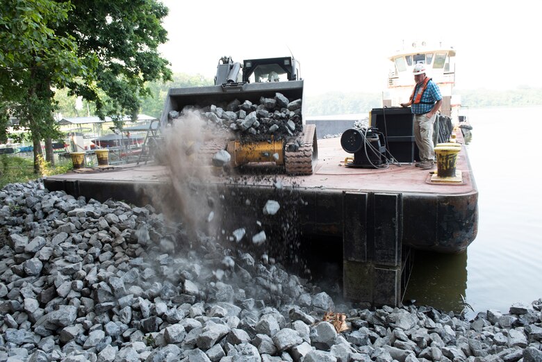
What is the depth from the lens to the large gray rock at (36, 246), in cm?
434.4
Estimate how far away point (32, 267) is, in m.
4.01
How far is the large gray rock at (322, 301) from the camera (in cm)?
396.9
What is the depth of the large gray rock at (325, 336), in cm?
303.9
